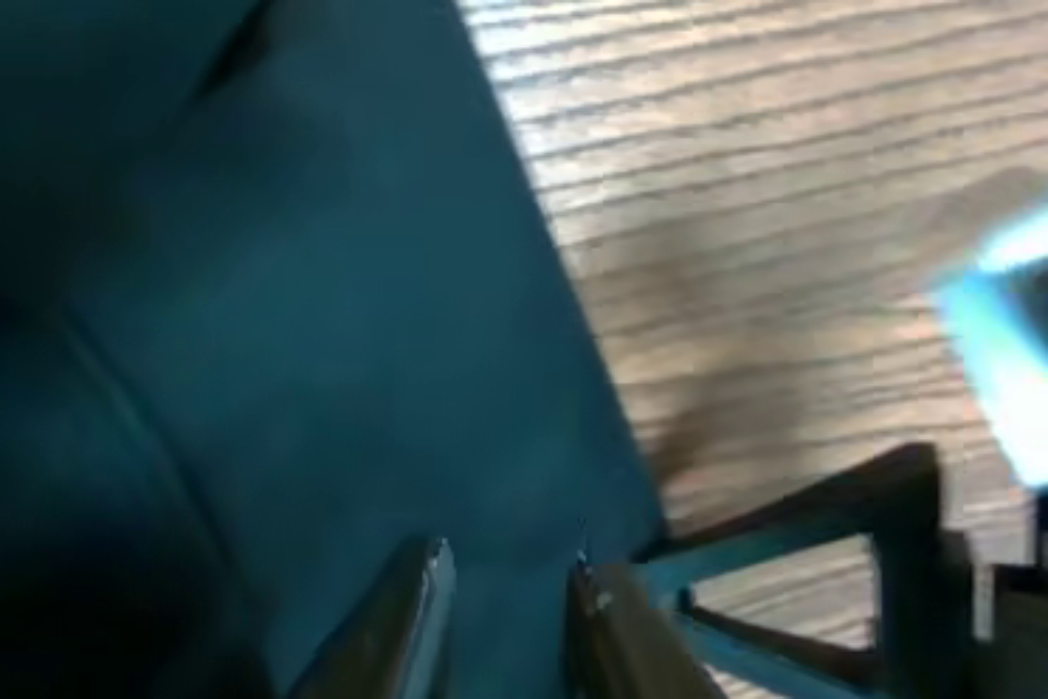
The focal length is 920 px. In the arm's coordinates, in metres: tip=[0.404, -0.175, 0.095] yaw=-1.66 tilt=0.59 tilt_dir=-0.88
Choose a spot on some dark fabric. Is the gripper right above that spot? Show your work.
Dark fabric: at (35, 235)
Going straight down, the gripper lands at: (298, 403)
Offset right in the image: about -0.046 m
Offset up in the image: about 0.034 m
Image right, in the arm's axes = (cos(yaw), sin(yaw)) = (cos(-1.66), sin(-1.66)) = (-0.089, -0.996)
Image up, in the arm's axes = (-sin(yaw), cos(yaw)) = (0.996, -0.089)
Move = offset right * image right + offset up * image up = -0.046 * (-0.089, -0.996) + 0.034 * (0.996, -0.089) = (0.038, 0.043) m
Goal = tip + move = (0.404, -0.175) + (0.038, 0.043) = (0.442, -0.132) m
Length of the move = sqrt(0.038^2 + 0.043^2) = 0.057 m
Lined up (within 0.02 m)? 0.057 >= 0.02, so no
